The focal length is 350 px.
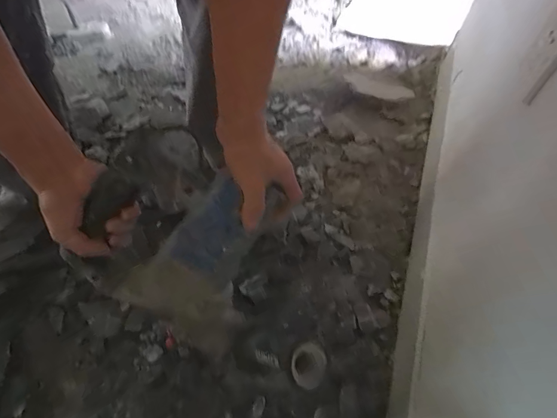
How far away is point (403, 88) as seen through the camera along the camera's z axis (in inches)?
37.82

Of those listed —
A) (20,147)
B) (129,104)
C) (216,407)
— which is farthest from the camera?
(129,104)

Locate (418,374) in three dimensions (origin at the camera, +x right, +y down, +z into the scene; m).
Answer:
(0.182, 0.215, 0.450)

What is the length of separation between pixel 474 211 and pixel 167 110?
74.3cm

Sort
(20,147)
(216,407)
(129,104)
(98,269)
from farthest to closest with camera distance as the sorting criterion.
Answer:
(129,104) → (216,407) → (98,269) → (20,147)

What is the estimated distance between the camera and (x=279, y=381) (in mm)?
539

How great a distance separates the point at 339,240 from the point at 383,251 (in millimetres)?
86

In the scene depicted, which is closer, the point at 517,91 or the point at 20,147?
the point at 20,147

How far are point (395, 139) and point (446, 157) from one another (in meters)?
0.221

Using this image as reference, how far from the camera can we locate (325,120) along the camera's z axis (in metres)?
0.866

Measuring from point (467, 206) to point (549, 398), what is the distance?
0.373 m

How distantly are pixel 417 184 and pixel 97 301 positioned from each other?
68.7 centimetres

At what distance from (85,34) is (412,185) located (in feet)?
3.330

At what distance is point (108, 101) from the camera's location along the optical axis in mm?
867

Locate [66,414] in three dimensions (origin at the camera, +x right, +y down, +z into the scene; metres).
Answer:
(-0.319, 0.309, 0.522)

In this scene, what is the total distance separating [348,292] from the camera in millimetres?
634

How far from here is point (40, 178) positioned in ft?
1.227

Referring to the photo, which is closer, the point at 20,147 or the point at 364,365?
the point at 20,147

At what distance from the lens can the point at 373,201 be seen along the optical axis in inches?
30.32

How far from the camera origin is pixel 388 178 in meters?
0.793

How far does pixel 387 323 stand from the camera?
1.961 feet

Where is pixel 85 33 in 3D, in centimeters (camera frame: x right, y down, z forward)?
(-57.0, -51.9, 102.7)

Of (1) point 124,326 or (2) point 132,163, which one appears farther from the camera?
(1) point 124,326
